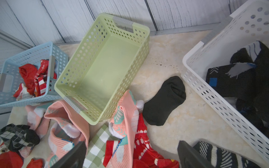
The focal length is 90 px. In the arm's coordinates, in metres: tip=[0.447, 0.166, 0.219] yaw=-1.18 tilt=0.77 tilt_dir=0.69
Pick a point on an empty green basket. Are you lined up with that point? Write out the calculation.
Empty green basket: at (102, 65)
Spot straight below the gripper: (151, 126)
Offset right in the image ≈ -0.182 m
Offset up in the image ≈ 0.205 m
Image right, in the arm's axes = (cos(yaw), sin(yaw)) = (cos(-1.18), sin(-1.18)) = (0.381, -0.925)
Image up, in the arm's axes = (-sin(yaw), cos(yaw)) = (0.925, 0.381)
Move = offset right * image right + offset up * image up = -0.182 * (0.381, -0.925) + 0.205 * (0.925, 0.381) = (0.120, 0.246) m
Goal = tip + move = (0.447, 0.166) + (0.120, 0.246) = (0.567, 0.412) m
Length of the move = sqrt(0.120^2 + 0.246^2) = 0.274 m
Lined up (within 0.02 m)? 0.274 >= 0.02, so no
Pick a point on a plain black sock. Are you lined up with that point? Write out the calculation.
Plain black sock: at (164, 102)
Spot straight below the gripper: (151, 126)
Offset right in the image ≈ 0.041 m
Offset up in the image ≈ 0.062 m
Image right, in the arm's axes = (cos(yaw), sin(yaw)) = (cos(-1.18), sin(-1.18)) = (0.381, -0.925)
Image up, in the arm's axes = (-sin(yaw), cos(yaw)) = (0.925, 0.381)
Move = offset right * image right + offset up * image up = 0.041 * (0.381, -0.925) + 0.062 * (0.925, 0.381) = (0.073, -0.014) m
Goal = tip + move = (0.447, 0.166) + (0.073, -0.014) = (0.520, 0.152) m
Length of the move = sqrt(0.073^2 + (-0.014)^2) = 0.074 m
Lined up (within 0.02 m)? 0.074 >= 0.02, so no
